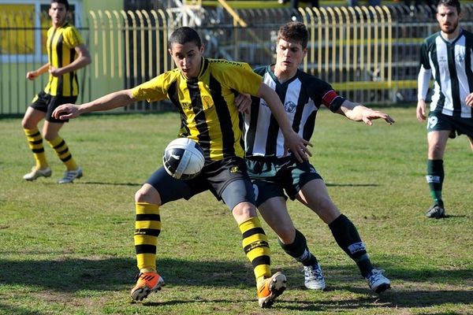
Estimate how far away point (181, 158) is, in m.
12.02
